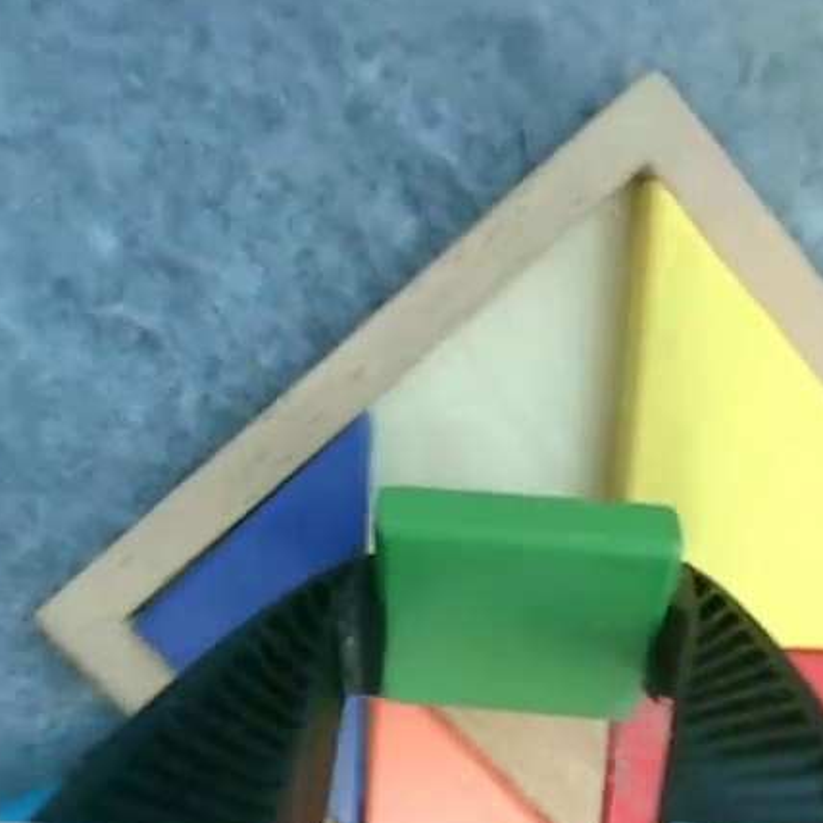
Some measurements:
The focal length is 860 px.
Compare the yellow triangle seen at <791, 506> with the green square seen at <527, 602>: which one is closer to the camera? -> The green square is the nearer one.
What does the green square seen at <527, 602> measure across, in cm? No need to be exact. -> Around 4 cm, I'd say.
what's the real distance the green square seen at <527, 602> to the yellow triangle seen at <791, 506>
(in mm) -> Roughly 49 mm.
